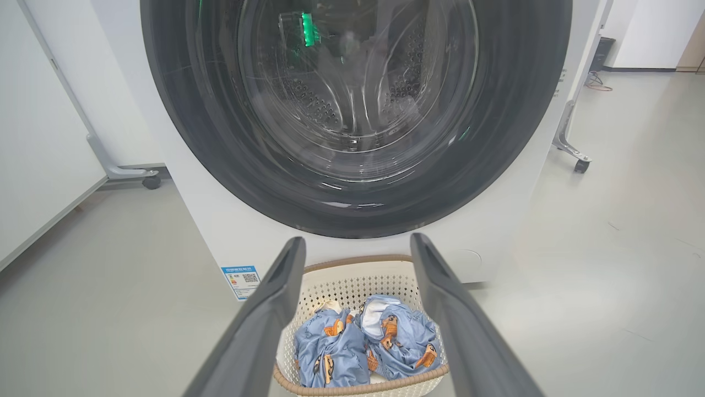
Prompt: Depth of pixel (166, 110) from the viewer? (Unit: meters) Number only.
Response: 0.325

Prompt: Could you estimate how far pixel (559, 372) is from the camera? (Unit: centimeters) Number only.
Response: 47.2

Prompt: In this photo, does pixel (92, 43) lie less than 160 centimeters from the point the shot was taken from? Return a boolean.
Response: True

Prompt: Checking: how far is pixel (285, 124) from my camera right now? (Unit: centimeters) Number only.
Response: 39.5

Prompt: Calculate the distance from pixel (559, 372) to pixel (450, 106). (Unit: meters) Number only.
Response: 0.506

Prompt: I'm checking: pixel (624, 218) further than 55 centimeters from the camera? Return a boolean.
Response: True

